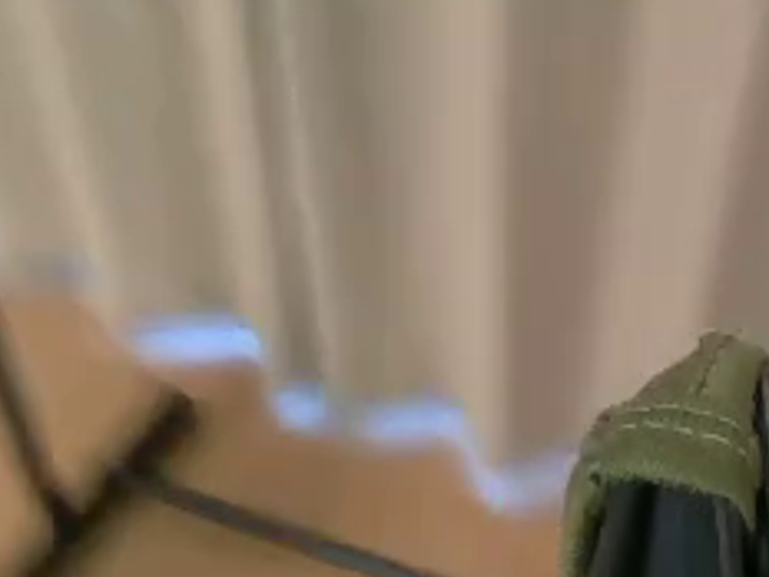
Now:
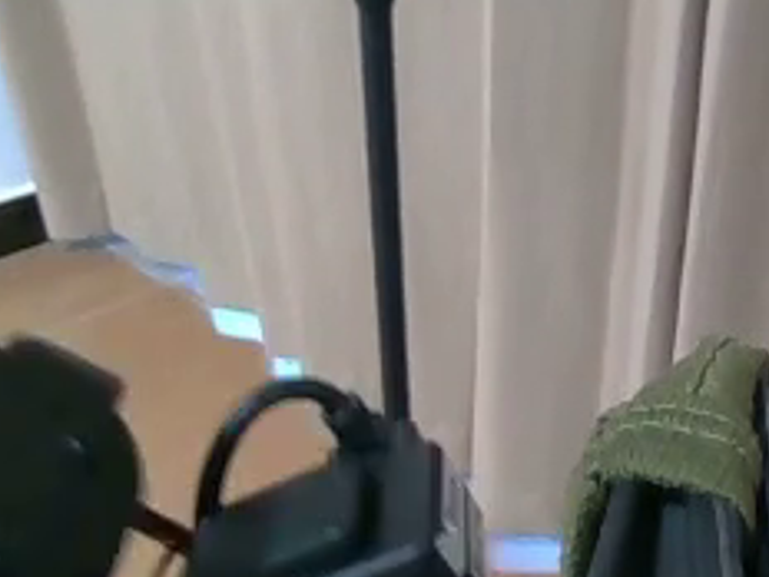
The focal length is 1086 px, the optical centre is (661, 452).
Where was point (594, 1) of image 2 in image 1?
out of view
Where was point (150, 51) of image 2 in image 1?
out of view
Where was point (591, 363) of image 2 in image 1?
[177, 100]
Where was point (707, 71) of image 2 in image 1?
out of view
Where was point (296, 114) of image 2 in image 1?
out of view
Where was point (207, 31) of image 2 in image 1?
out of view
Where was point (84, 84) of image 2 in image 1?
out of view
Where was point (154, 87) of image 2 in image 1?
out of view
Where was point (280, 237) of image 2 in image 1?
out of view
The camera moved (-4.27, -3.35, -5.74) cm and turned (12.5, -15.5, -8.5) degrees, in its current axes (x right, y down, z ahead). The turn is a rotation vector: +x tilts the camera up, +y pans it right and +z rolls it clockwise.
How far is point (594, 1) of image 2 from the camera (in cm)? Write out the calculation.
Match in image 1: out of view, so can't triangulate
Depth by eye ≈ 82.1 cm
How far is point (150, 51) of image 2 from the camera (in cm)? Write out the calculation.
Match in image 1: out of view, so can't triangulate
Depth by eye ≈ 118.4 cm
